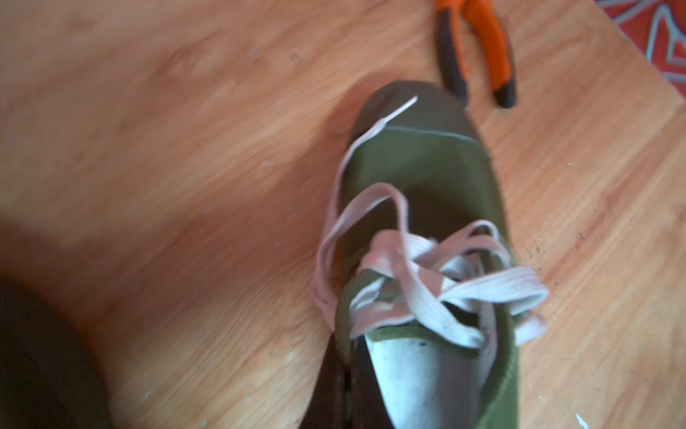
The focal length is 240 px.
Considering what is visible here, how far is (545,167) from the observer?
0.673 ft

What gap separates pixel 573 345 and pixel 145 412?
0.951ft

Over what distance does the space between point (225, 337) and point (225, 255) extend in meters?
0.048

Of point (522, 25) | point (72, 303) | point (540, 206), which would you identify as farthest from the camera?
point (522, 25)

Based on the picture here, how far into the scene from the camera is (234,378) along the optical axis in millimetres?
148

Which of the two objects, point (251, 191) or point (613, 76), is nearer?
point (251, 191)

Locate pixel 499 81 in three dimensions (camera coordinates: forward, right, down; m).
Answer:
(0.203, 0.129, -0.100)

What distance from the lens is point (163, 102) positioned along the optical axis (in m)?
0.173

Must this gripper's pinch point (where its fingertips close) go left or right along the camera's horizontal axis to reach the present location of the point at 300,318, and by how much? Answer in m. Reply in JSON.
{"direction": "left", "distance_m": 0.031}

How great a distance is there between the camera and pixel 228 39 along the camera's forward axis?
18.8 centimetres

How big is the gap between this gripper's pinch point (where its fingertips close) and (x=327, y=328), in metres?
0.070

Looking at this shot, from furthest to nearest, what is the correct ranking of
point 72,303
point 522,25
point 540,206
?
point 522,25 > point 540,206 > point 72,303

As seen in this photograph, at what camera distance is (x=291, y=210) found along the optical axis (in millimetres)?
171

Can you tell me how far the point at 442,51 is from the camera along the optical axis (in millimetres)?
202

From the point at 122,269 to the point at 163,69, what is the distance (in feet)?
0.442

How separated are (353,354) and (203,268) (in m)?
0.124

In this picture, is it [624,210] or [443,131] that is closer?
[443,131]

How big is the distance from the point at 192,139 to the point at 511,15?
11.93 inches

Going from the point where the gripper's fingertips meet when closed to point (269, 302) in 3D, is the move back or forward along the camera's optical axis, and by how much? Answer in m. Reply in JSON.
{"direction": "forward", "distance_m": 0.063}

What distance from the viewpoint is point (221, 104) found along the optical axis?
17.8 cm

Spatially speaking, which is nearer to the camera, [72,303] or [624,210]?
[72,303]

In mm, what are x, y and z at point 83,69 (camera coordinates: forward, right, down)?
(170, -187, -92)

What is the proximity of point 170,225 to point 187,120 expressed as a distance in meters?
0.071

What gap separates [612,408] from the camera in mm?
175

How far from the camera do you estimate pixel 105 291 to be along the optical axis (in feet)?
0.484

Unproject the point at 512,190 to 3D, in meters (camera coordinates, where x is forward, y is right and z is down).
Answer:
(0.197, 0.135, -0.013)

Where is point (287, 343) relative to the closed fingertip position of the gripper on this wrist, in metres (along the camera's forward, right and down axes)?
(0.060, -0.039, 0.032)
